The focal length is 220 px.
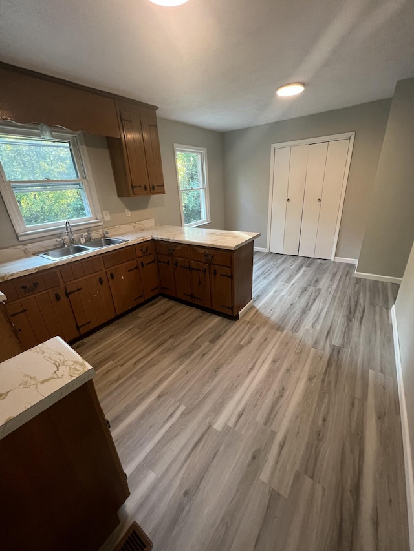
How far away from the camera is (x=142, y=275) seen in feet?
9.25

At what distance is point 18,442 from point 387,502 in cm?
165

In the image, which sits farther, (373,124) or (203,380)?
(373,124)

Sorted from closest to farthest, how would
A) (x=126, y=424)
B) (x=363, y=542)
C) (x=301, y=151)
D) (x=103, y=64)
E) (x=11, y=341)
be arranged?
1. (x=363, y=542)
2. (x=11, y=341)
3. (x=126, y=424)
4. (x=103, y=64)
5. (x=301, y=151)

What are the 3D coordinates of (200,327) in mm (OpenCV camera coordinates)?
(-77, 584, 2451)

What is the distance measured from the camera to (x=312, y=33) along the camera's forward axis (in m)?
1.55

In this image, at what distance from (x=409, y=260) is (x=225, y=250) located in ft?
6.00

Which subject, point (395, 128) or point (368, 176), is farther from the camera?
point (368, 176)

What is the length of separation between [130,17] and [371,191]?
365 centimetres

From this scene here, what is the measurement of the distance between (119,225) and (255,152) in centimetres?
304

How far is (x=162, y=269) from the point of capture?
2.92 metres

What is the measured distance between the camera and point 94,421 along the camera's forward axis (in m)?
0.85

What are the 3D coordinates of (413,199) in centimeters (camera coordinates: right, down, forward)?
(260, -96, 273)

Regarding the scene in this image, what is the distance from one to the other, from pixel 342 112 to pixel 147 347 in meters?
4.33

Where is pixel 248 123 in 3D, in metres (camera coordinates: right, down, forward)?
(0.73, -2.72, 3.86)

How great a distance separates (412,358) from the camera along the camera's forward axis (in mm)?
1467

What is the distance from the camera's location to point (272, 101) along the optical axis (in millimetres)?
2824

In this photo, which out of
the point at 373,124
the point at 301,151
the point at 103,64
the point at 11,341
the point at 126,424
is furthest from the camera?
the point at 301,151

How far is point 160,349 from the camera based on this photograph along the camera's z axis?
2145mm

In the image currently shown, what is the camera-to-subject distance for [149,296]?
2971mm

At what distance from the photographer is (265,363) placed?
1.92m

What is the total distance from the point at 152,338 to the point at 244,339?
96cm

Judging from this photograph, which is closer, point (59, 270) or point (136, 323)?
point (59, 270)
